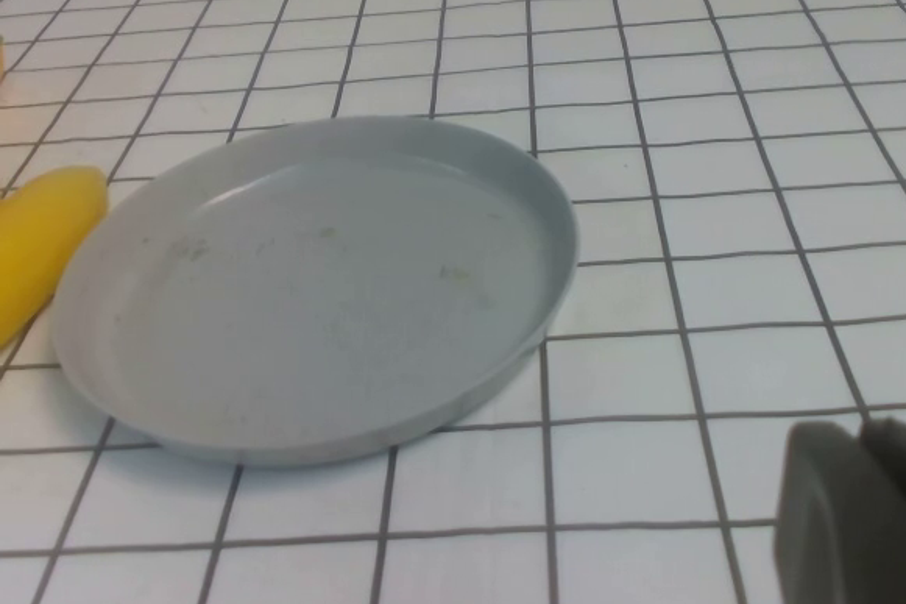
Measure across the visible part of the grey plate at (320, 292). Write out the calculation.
Real span: about 17.8 cm
Edges: (53, 345), (577, 240)
Apparent span = sqrt((577 - 53)^2 + (345 - 240)^2) = 534 px
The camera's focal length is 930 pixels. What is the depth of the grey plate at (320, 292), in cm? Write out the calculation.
Distance from the camera = focal length * real span / apparent span = 930 * 17.8 / 534 = 31.0 cm
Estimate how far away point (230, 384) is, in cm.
30.5
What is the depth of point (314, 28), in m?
0.51
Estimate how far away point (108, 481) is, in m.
0.28
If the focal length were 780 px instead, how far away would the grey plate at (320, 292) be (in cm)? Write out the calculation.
Distance from the camera = focal length * real span / apparent span = 780 * 17.8 / 534 = 26.0 cm
